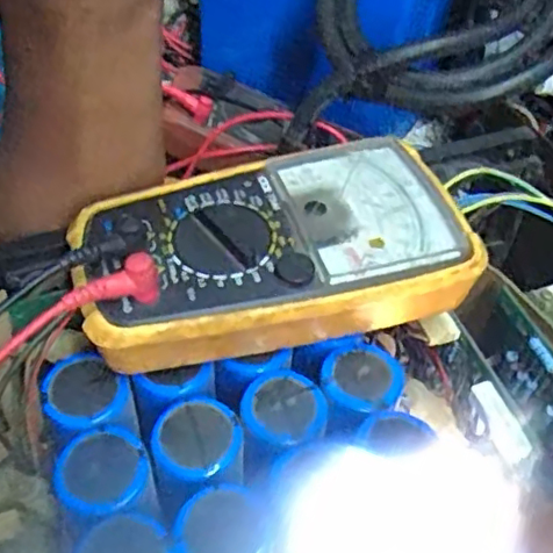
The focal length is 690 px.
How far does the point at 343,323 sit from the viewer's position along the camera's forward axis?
0.281m

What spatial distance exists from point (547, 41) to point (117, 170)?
273mm

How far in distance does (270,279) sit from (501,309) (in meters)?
0.122

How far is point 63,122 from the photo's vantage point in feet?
0.897

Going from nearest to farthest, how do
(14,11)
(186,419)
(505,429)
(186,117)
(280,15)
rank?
(14,11) → (186,419) → (505,429) → (186,117) → (280,15)

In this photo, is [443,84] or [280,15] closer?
[443,84]

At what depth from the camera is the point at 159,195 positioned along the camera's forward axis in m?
0.301

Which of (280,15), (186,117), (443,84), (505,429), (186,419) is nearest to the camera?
(186,419)

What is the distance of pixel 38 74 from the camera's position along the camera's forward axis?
0.256m

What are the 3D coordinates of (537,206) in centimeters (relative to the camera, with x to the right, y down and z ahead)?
(12.8, -3.4, 33.9)

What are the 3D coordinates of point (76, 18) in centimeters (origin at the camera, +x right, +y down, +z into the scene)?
(-6.5, -8.3, 22.2)

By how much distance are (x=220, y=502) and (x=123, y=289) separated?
84 mm

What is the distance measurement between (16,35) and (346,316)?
0.160m

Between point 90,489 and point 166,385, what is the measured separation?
0.163 feet

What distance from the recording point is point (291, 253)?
0.911 ft

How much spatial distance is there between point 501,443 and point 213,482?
129 mm

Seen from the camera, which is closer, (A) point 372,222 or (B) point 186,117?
(A) point 372,222

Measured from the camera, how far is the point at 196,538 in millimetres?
245

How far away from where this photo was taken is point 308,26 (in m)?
0.574

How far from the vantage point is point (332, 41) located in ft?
1.485

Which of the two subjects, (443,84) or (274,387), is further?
(443,84)

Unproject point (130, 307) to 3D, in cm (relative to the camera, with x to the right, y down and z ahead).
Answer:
(-5.5, 1.2, 26.0)

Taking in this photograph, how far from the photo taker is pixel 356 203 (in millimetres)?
297
